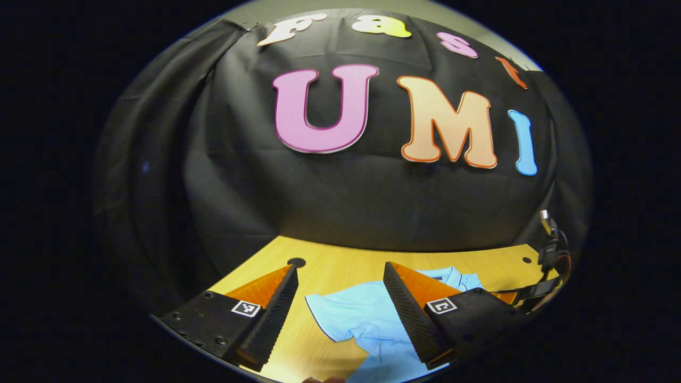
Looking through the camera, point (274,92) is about 392 mm away.
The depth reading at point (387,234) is 461 mm.
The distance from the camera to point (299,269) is 387 mm.
